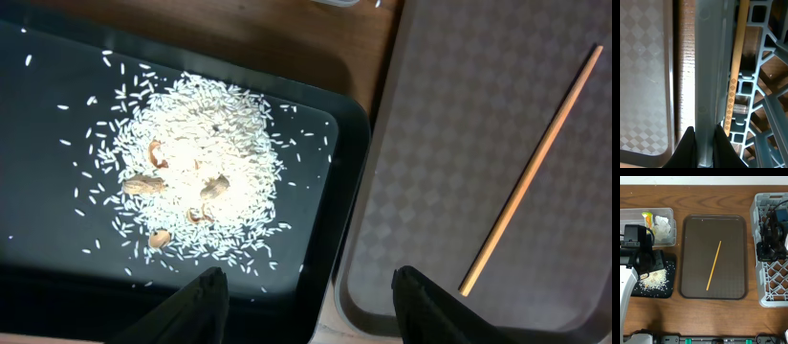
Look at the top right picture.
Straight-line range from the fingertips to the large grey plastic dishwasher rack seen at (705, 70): 2.1 inches.
